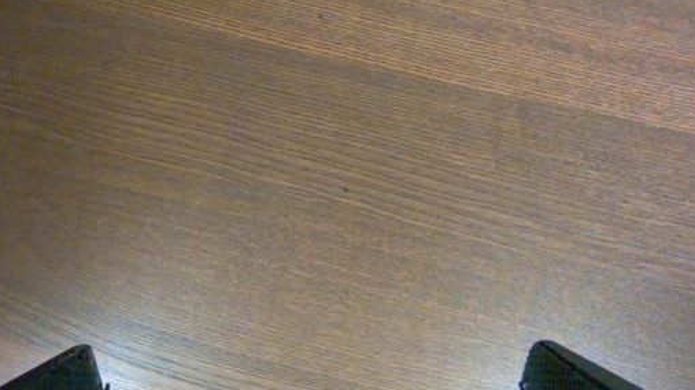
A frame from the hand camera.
[request] How far does the camera sit from the spot at pixel (492, 387)? A rough figure will do.
[reply] About 33 cm
[request] What's the depth to the spot at pixel (654, 212)? A rough figure will do.
[reply] About 32 cm
[request] Give me the depth of the spot at pixel (370, 18). A rough figure will do.
[reply] About 33 cm
[request] Distance of the spot at pixel (370, 18) relative to the spot at pixel (7, 21)? A rough figure will do.
[reply] About 29 cm
[request] From where this photo was taken, how far away is the spot at pixel (180, 78)? A rough figure will do.
[reply] About 34 cm
[request] Could you estimate how far the spot at pixel (132, 0) is from the camera? A rough figure will do.
[reply] About 34 cm
[request] What distance is the spot at pixel (332, 200) from the camera at? A rough figure will do.
[reply] About 33 cm
